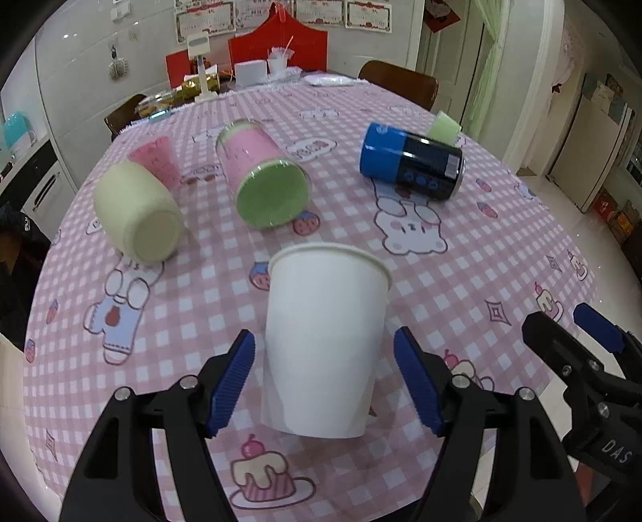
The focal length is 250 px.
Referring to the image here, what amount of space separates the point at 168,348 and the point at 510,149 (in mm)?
2383

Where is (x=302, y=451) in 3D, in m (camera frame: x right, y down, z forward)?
(-0.012, 0.108, 0.116)

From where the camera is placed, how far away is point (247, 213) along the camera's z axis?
0.193 metres

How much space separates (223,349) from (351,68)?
1.458 m

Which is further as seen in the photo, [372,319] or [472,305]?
[472,305]

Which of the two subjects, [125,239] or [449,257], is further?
[449,257]

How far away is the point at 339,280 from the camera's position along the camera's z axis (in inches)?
4.32

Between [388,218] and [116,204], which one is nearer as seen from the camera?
[116,204]

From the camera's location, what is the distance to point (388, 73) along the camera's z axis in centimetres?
70.8

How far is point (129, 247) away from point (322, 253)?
0.514 ft

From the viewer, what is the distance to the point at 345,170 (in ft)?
0.938

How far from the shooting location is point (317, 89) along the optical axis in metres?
0.557

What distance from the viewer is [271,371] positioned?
4.27 inches

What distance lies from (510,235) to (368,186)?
0.186m

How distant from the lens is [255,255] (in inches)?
7.97

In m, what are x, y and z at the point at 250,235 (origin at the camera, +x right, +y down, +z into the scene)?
(-0.066, -0.030, 0.216)

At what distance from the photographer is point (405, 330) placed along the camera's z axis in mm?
108

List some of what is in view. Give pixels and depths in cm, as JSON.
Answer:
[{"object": "white paper cup", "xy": [325, 341], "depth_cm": 10.3}]
